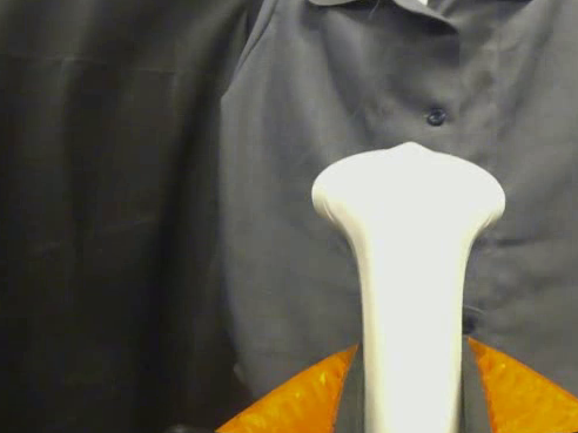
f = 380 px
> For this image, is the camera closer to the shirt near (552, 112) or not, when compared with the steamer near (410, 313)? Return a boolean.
false
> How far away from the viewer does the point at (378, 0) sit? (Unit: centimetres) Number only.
29.9
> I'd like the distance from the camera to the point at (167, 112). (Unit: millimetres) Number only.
864
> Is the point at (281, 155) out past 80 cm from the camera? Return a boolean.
false
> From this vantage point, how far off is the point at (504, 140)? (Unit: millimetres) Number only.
260
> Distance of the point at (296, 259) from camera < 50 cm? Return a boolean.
true
